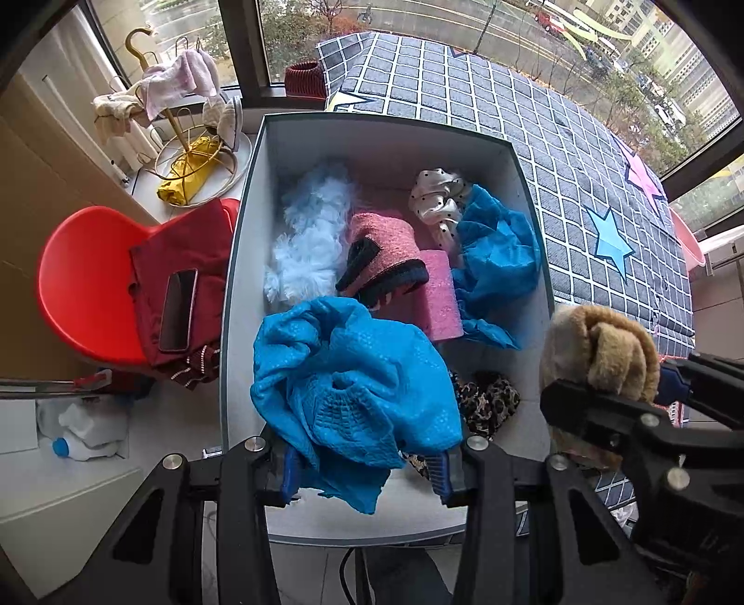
The real width of the pink knit hat is roughly 2.2 in.
The distance from the phone at (182, 282) to the pink knit hat at (386, 265) is 18.2 in.
Measured from the camera, the pink sponge is 7.9 in away.
The distance between the lens and the phone is 18.2 in.
